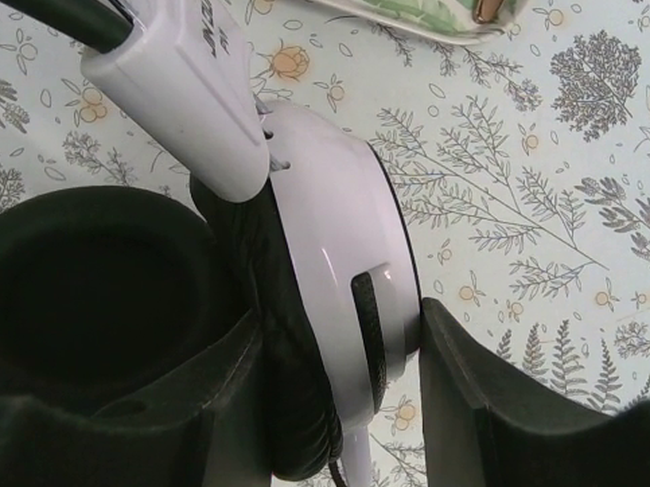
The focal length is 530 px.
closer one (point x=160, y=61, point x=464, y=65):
Point x=160, y=61
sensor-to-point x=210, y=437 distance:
7 centimeters
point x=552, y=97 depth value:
30 centimeters
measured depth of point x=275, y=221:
11 centimeters
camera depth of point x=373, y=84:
29 centimeters
